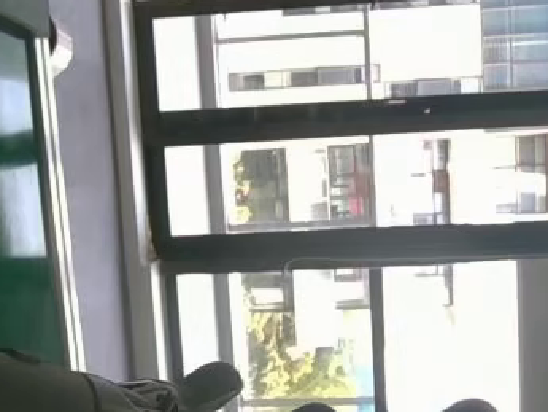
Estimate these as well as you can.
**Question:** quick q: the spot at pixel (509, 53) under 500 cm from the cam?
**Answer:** yes

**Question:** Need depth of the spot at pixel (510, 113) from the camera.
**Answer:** 242.6 cm from the camera.

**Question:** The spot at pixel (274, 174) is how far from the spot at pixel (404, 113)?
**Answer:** About 53.8 cm apart.

